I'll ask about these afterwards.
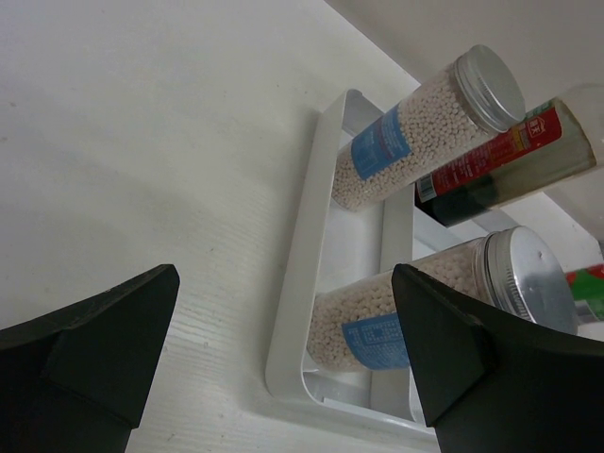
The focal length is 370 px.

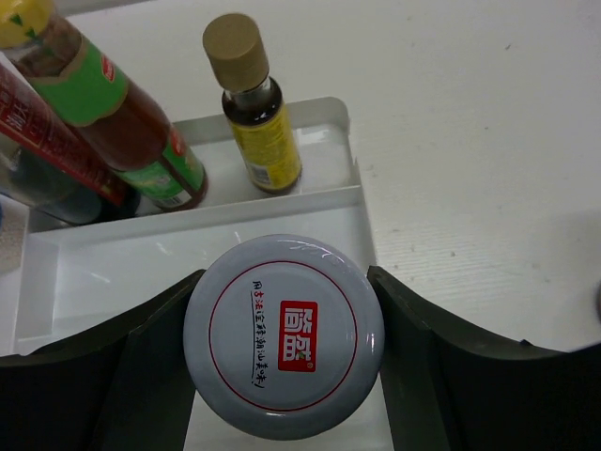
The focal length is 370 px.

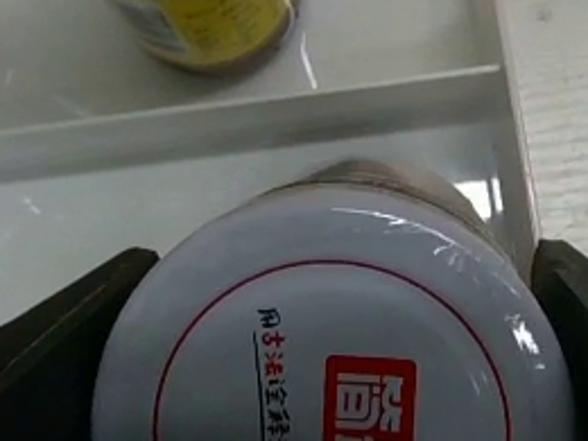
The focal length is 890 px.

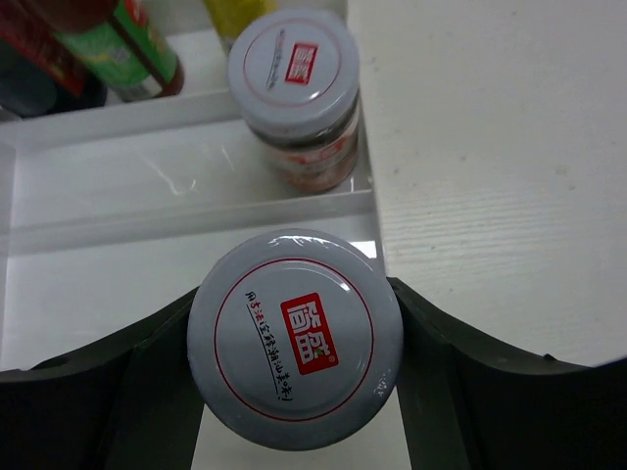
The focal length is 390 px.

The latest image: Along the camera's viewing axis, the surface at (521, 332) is 23 cm out.
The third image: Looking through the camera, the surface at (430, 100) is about 20 cm away.
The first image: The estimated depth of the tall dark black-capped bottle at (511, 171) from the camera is 30 cm.
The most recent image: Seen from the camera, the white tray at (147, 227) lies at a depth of 27 cm.
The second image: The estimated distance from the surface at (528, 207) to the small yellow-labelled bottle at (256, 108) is 23 cm.
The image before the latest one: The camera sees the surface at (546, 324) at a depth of 10 cm.
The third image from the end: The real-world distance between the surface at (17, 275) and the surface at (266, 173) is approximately 24 cm.
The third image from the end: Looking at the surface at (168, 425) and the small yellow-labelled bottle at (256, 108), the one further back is the small yellow-labelled bottle at (256, 108).
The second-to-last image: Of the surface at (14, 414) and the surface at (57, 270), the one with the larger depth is the surface at (57, 270).
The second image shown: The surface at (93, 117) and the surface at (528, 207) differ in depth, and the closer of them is the surface at (93, 117).
